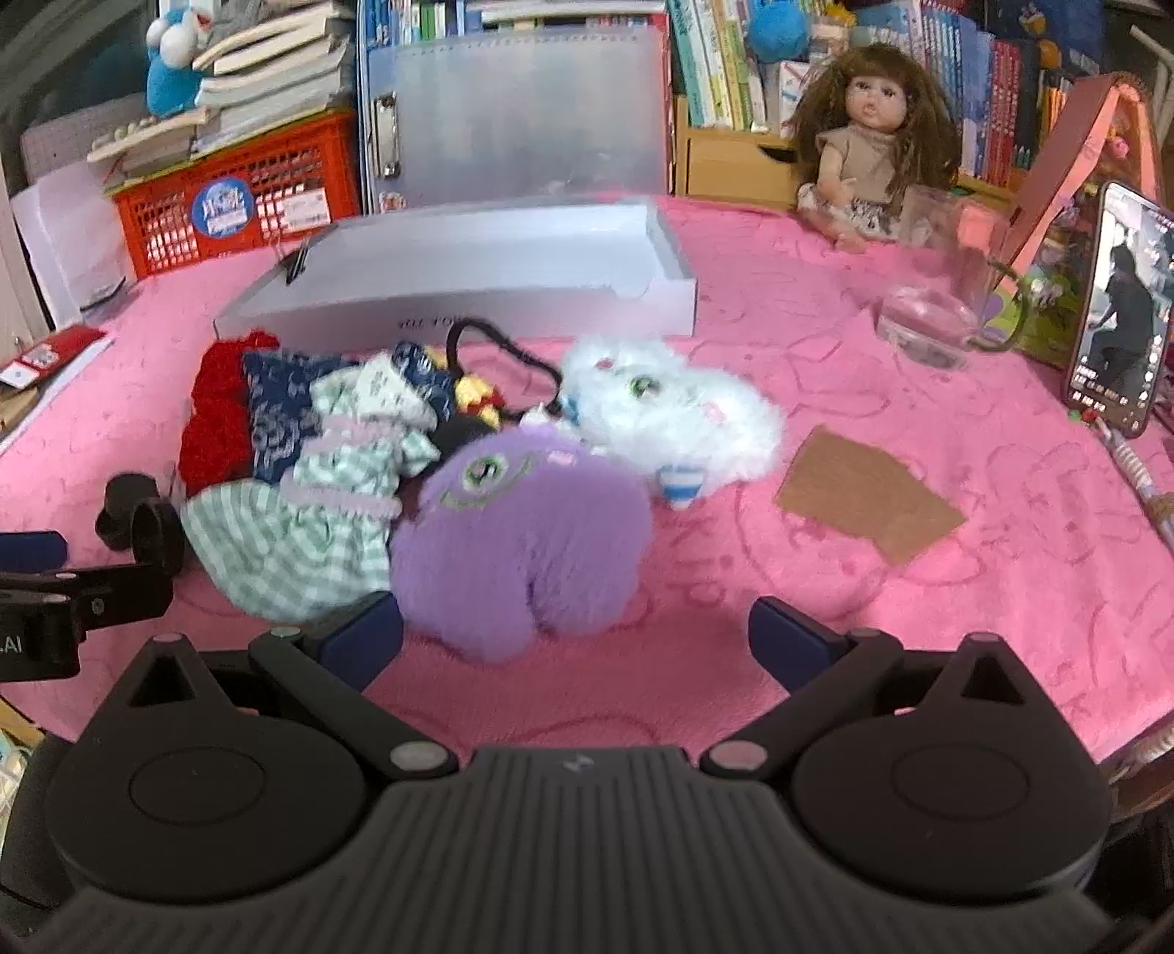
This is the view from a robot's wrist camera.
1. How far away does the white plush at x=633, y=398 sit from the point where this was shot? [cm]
Its depth is about 18.7 cm.
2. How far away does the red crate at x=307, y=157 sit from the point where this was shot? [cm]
Its depth is about 49.0 cm.
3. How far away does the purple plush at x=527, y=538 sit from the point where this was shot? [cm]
Its depth is about 15.1 cm.
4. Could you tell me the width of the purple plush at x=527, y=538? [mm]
Just about 71 mm.
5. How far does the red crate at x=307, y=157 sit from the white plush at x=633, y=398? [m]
I get 0.555 m.
